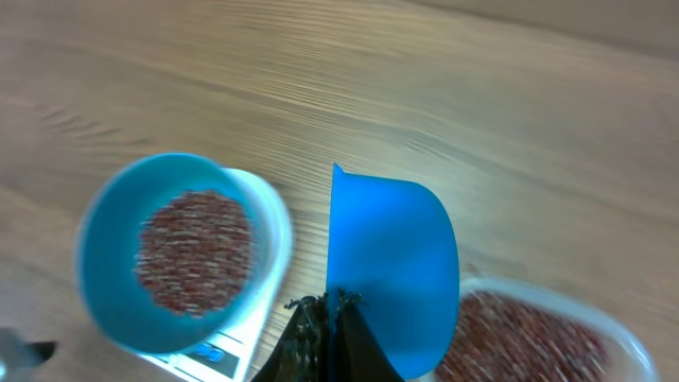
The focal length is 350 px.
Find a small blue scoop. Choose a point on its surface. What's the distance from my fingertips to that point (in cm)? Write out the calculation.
Where the fingertips would meet: pixel (336, 315), depth: about 9.5 cm
Small blue scoop: pixel (393, 250), depth: about 10.2 cm
Forward = object depth - fingertip depth = 10.2 - 9.5 = 0.7 cm
Right of the fingertips: about 1.7 cm
Down from the fingertips: about -1.7 cm
Straight-line distance = sqrt(forward^2 + right^2 + down^2) = sqrt(0.7^2 + 1.7^2 + (-1.7)^2) = 2.5 cm
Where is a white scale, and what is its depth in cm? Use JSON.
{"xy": [218, 362], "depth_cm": 34.6}
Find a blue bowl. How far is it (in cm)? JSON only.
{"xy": [154, 332], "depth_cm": 30.4}
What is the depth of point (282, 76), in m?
0.413
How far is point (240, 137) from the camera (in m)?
0.407
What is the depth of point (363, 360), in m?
0.061
